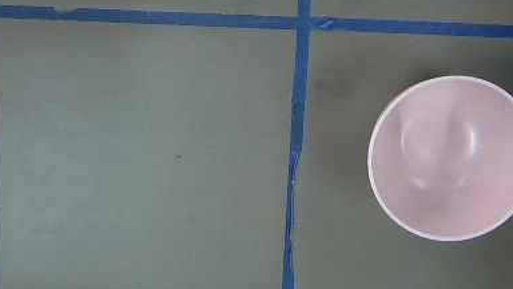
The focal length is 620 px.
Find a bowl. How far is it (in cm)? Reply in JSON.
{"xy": [454, 151], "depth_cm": 49.6}
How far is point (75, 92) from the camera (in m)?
0.48
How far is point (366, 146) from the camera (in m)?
0.50
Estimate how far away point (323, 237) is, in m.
0.51
